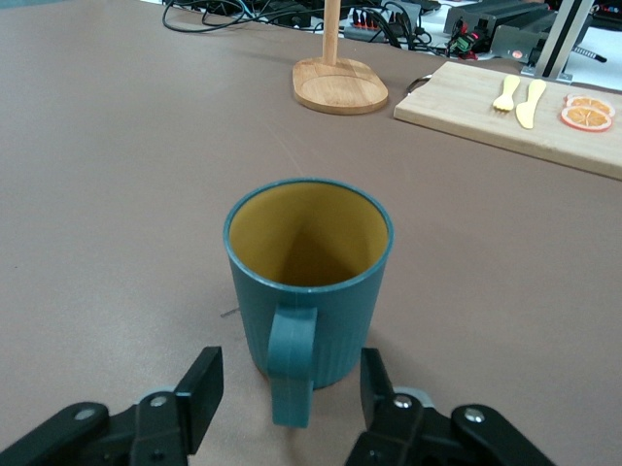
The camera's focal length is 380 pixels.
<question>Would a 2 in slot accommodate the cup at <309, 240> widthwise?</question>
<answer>nope</answer>
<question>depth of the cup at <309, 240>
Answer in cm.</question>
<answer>about 24.0 cm</answer>
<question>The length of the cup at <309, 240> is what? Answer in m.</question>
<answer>about 0.118 m</answer>
